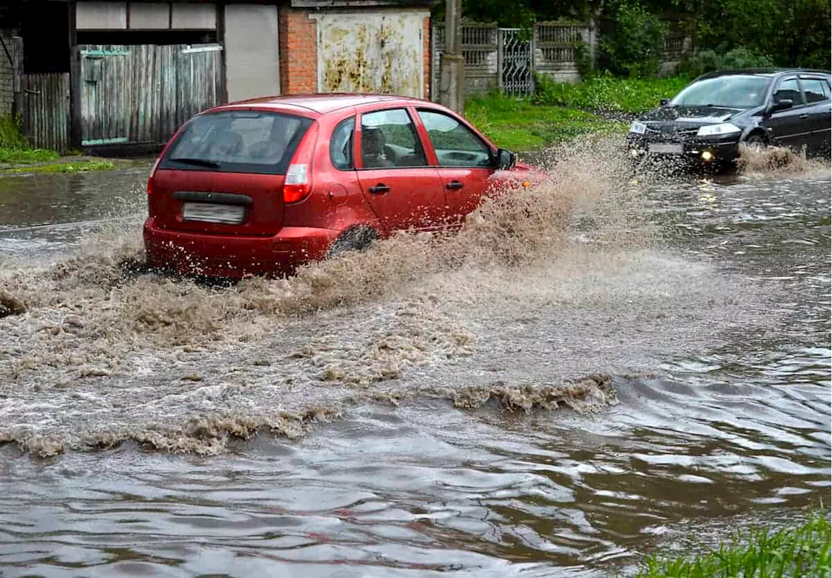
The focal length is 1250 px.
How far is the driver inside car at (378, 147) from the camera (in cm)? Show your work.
Endpoints: (377, 127), (377, 167)
Physical size ~ 31.3 cm
Apparent size = 167 - 127 = 40 px
Depth = focal length * physical size / apparent size = 1250 * 31.3 / 40 = 978.1 cm
